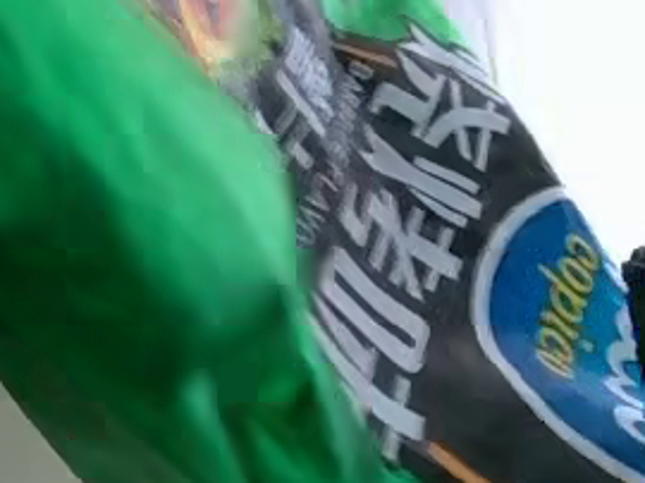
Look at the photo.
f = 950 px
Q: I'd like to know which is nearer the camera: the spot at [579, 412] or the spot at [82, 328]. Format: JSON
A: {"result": "spot at [82, 328]"}
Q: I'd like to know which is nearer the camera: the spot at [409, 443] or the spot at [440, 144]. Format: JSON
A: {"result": "spot at [409, 443]"}
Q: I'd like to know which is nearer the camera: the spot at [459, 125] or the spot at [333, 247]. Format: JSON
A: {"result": "spot at [333, 247]"}
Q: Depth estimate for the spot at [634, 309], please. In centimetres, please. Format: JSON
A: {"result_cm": 10.7}
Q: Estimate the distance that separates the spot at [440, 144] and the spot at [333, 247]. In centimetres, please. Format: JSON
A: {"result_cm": 2.7}
